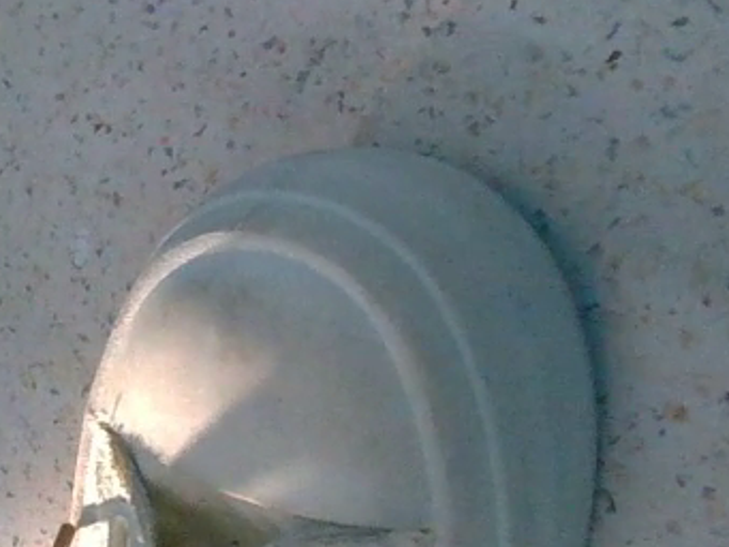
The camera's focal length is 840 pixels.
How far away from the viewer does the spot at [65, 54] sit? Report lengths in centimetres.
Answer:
22 centimeters
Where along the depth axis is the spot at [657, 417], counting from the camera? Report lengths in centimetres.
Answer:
14 centimeters
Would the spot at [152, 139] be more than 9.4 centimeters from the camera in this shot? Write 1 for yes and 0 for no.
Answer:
1
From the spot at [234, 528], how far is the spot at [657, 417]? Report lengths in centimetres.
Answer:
7 centimeters
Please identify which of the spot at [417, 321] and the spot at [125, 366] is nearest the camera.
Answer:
the spot at [417, 321]
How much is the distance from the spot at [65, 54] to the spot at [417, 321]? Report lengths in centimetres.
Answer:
15 centimeters
